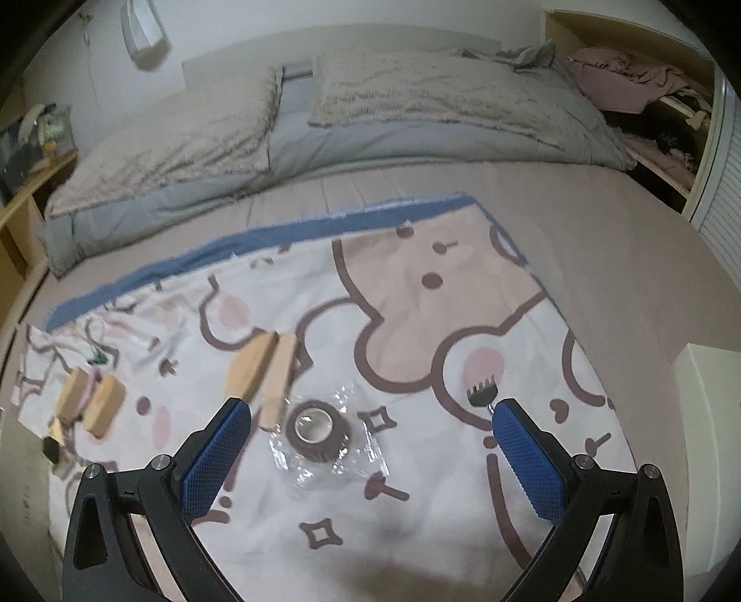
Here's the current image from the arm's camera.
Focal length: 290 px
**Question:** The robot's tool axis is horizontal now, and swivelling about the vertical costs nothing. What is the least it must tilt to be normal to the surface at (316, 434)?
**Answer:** About 89 degrees.

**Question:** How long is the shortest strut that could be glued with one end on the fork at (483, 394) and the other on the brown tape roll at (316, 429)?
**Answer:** About 0.105 meters.

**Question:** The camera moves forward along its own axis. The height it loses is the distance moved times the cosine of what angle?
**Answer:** About 42 degrees.

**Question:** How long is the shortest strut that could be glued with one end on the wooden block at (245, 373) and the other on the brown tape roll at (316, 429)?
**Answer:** About 0.054 meters.

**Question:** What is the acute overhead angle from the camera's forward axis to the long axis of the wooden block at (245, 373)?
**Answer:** About 19 degrees.

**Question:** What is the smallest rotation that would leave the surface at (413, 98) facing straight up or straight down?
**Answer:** About 58 degrees.

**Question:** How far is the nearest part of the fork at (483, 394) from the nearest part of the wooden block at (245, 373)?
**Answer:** About 0.185 meters.

